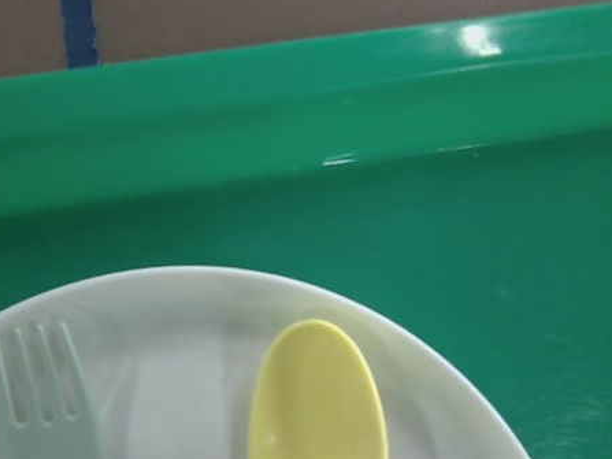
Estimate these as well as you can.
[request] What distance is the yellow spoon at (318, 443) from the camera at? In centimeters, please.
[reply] 15.0 centimeters.
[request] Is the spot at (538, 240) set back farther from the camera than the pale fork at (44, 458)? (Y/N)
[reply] Y.
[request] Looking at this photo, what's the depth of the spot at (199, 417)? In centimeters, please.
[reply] 16.1 centimeters.
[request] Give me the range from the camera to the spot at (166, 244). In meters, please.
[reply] 0.173 meters.
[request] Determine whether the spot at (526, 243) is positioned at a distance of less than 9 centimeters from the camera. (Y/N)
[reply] N.
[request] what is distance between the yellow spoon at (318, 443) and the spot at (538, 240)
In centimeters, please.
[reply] 8.8 centimeters.
